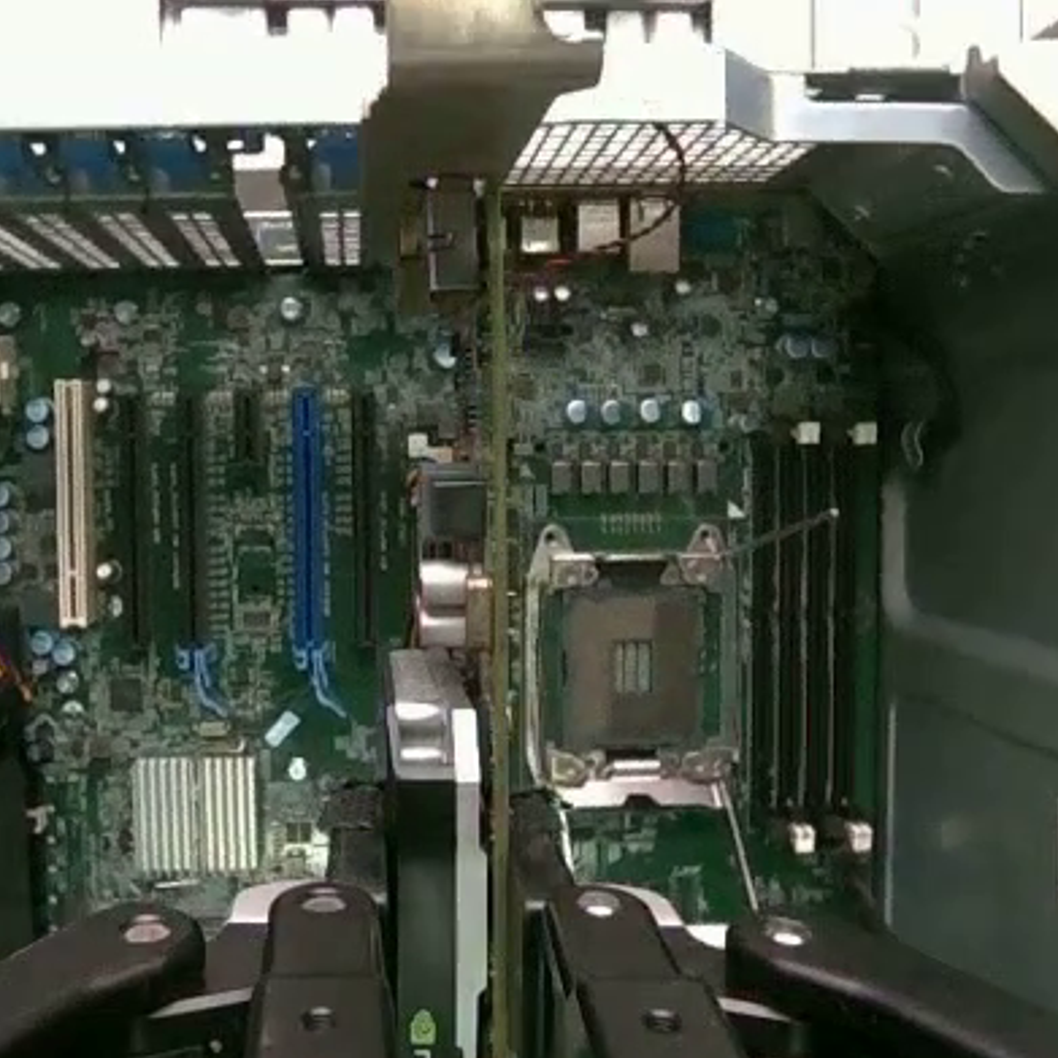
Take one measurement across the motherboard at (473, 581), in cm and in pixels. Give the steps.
Actual size ≈ 31.0 cm
Edge pixels: (17, 627), (876, 541)
Size in the image = sqrt((876 - 17)^2 + (627 - 541)^2) = 863 px
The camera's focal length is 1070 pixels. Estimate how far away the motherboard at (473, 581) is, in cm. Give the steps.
Depth = focal length * actual size / size in the image = 1070 * 31.0 / 863 = 38.4 cm
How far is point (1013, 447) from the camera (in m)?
0.31
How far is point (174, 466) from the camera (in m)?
0.38
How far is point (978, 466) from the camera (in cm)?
33.0
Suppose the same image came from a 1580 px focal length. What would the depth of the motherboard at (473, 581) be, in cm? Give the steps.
Depth = focal length * actual size / size in the image = 1580 * 31.0 / 863 = 56.8 cm
